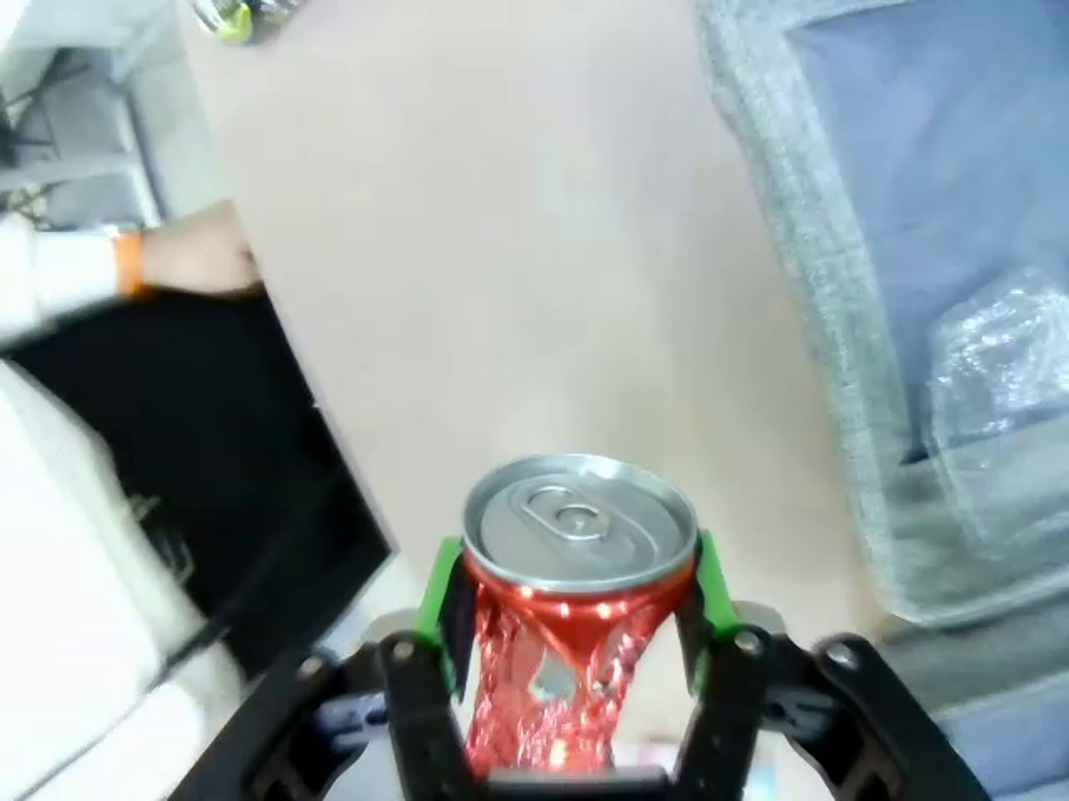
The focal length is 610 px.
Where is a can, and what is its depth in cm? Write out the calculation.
Position in the image: (580, 543)
Edge pixels: (477, 614), (673, 611)
Size in pixels = √((673 − 477)² + (614 − 611)²) = 196 px
Physical size ≈ 4.3 cm
Distance from the camera = focal length × physical size ÷ size in pixels = 610 × 4.3 ÷ 196 = 13.4 cm
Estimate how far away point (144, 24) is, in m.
1.21
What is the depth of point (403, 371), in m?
0.34
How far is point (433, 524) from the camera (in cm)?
37.7
